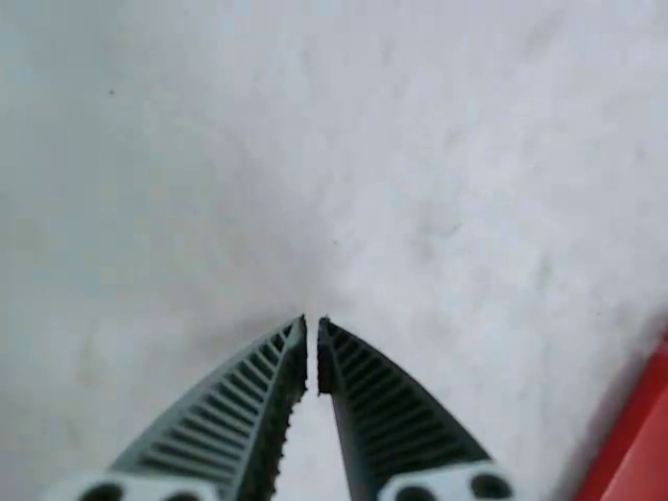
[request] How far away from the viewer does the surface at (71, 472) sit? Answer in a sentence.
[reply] The surface at (71, 472) appears at a camera distance of 0.137m.
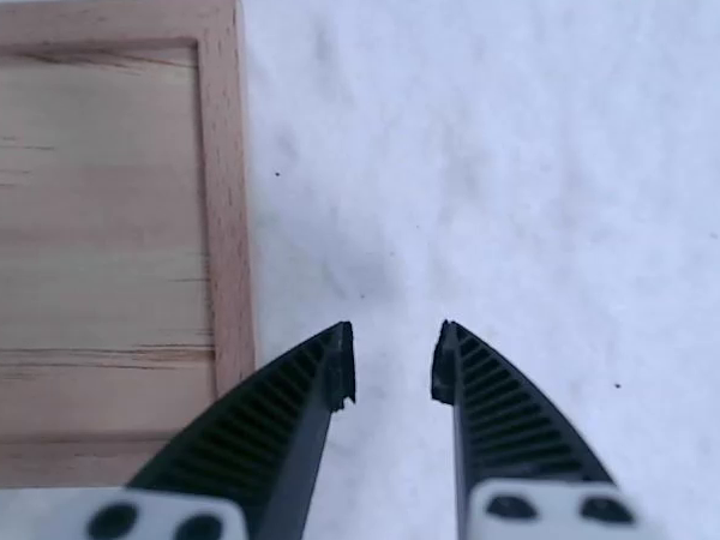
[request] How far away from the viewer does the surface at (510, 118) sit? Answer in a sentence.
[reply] The surface at (510, 118) appears at a camera distance of 0.134m.
